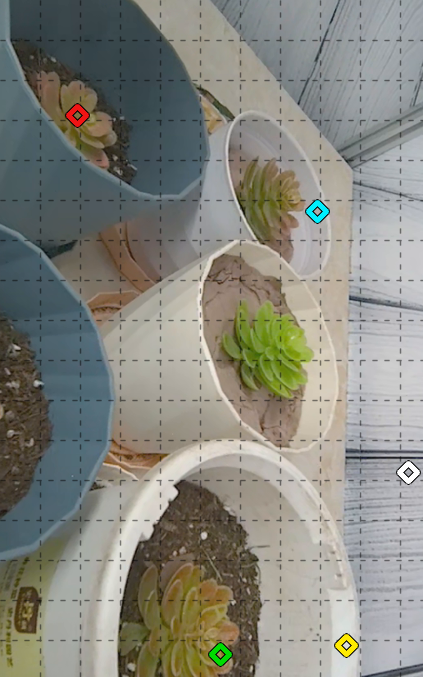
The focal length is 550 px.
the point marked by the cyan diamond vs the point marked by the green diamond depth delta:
21.8cm
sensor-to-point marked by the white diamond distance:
58.6cm
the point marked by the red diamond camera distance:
32.4cm
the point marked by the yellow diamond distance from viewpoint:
28.3cm
